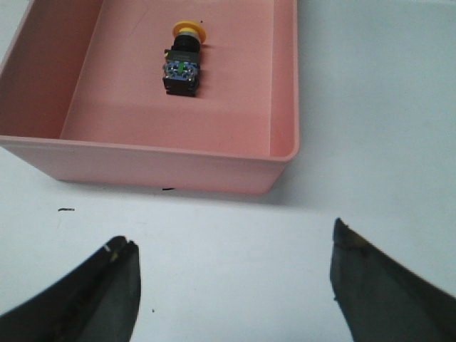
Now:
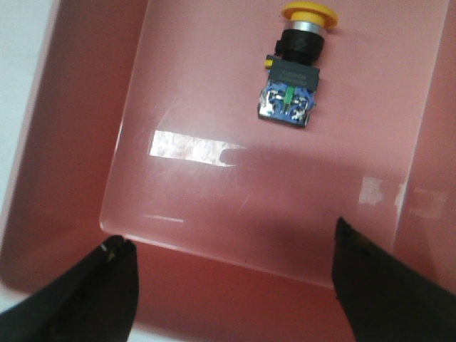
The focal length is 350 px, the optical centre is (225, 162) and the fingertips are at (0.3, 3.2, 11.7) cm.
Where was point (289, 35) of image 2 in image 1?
[178, 38]
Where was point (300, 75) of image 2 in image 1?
[187, 56]
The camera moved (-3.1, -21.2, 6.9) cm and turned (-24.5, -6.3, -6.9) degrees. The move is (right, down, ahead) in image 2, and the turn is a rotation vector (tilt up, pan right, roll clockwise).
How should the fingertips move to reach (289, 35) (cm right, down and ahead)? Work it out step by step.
Match in image 1: (178, 38)
Lens distortion: small
With the camera's turn undone = (178, 38) rotated by (24.5, 6.3, 6.9) degrees = (240, -178)
Disparity in y = -178 - 35 = -213 px
Pixels from centre = -178 - 162 = -340 px
Depth = (focal length * move down - pixels from centre * move ahead) / disparity = (350 * (-21.2) - (-340) * 6.9) / (-213) = (-7420 - (-2346)) / (-213) = -5074 / (-213) = 23.8 cm
Right of the camera = (x - centre x) * depth / focal length = (289 - 225) * 23.8 / 350 = 4.4 cm
Down from the camera = (y - centre y) * depth / focal length = (35 - 162) * 23.8 / 350 = -8.6 cm
Offset = (right, down, depth) - fingertips = (4.4, -8.6, 23.8) - (0.3, 3.2, 11.7) = (4.1, -11.8, 12.1) cm
Would the fingertips close on that exact spot? no
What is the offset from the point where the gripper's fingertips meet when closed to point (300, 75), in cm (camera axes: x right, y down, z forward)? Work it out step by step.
Match in image 1: (187, 56)
Lens distortion: small
With the camera's turn undone = (187, 56) rotated by (24.5, 6.3, 6.9) degrees = (248, -147)
Disparity in y = -147 - 75 = -222 px
Pixels from centre = -147 - 162 = -309 px
Depth = (focal length * move down - pixels from centre * move ahead) / disparity = (350 * (-21.2) - (-309) * 6.9) / (-222) = (-7420 - (-2132.1)) / (-222) = -5287.9 / (-222) = 23.8 cm
Right of the camera = (x - centre x) * depth / focal length = (300 - 225) * 23.8 / 350 = 5.1 cm
Down from the camera = (y - centre y) * depth / focal length = (75 - 162) * 23.8 / 350 = -5.9 cm
Offset = (right, down, depth) - fingertips = (5.1, -5.9, 23.8) - (0.3, 3.2, 11.7) = (4.8, -9.1, 12.1) cm
Would the fingertips close on that exact spot? no
